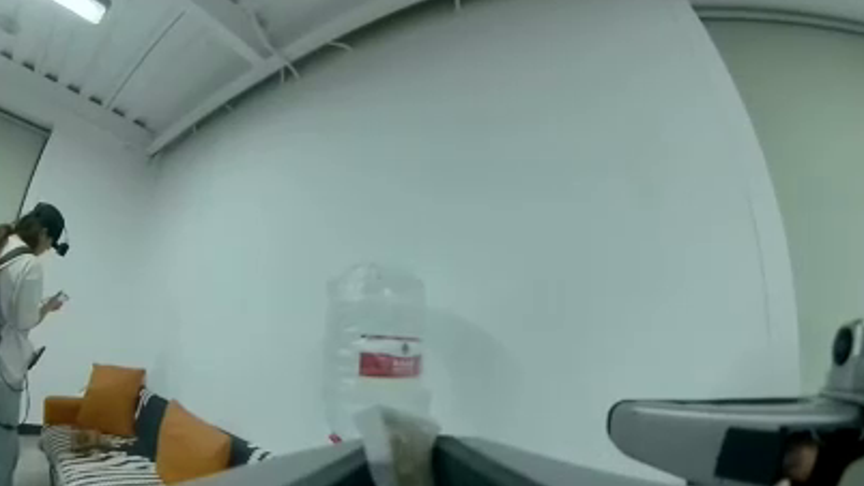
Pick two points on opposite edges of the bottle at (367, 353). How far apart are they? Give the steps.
Actual size ≈ 24.2 cm
Endpoints: (325, 353), (422, 353)
Size in the image = 422 - 325 = 97 px
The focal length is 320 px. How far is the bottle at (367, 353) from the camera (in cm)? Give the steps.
Distance from the camera = focal length × actual size / size in the image = 320 × 24.2 / 97 = 79.8 cm
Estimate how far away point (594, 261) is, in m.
0.830
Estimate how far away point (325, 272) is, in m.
1.237
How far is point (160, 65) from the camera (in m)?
1.685
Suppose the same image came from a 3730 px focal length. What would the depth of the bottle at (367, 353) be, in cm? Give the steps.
Distance from the camera = focal length × actual size / size in the image = 3730 × 24.2 / 97 = 930.6 cm
